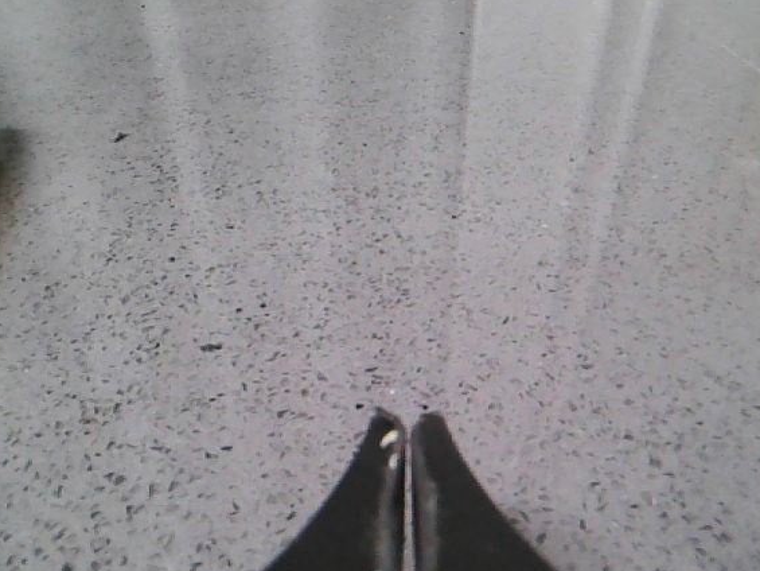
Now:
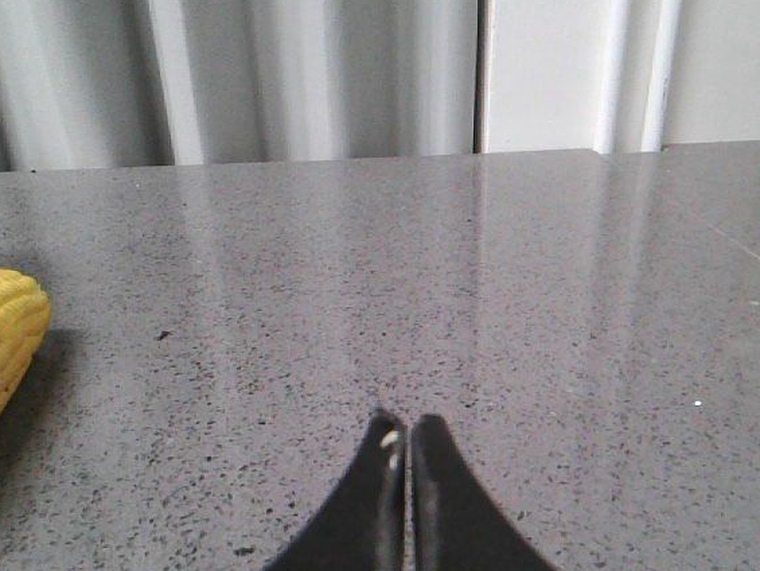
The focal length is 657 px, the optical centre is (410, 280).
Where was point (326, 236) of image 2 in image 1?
[301, 44]
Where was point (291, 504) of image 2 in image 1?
[262, 304]
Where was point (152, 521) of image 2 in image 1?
[111, 317]
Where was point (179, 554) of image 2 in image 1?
[141, 348]
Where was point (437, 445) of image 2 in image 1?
on the gripper
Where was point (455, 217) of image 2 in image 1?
[446, 29]
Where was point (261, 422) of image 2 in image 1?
[229, 226]
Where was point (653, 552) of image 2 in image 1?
[642, 356]
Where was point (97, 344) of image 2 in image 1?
[46, 144]
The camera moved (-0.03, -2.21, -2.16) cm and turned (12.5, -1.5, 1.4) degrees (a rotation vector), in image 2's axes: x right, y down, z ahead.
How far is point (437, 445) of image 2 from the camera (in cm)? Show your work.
Match in image 1: it moves with the camera, so can't triangulate
Depth by eye ≈ 9.9 cm
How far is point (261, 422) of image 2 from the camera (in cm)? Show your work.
Match in image 1: (229, 226)
Lens distortion: small
Without the rotation = (229, 226) rotated by (-12.5, 1.5, -1.4) degrees = (247, 374)
Disparity in y = 374 - 422 = -48 px
Pixels from centre = 374 - 280 = 94 px
Depth = (focal length × move down - pixels from centre × move ahead) / disparity = (657 × (-2.21) - 94 × (-2.16)) / (-48) = (-1451.97 - (-203.04)) / (-48) = -1248.93 / (-48) = 26.0 cm
